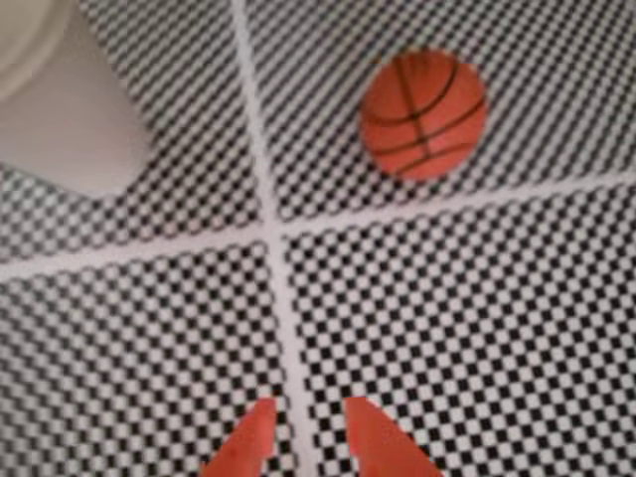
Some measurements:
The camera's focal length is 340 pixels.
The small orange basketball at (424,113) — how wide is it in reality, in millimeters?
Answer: 54 millimeters
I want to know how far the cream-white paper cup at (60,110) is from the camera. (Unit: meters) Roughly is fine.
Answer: 0.12 meters
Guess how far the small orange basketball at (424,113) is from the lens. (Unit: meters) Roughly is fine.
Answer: 0.14 meters
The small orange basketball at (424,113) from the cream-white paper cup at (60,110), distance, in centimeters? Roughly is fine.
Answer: 14 centimeters
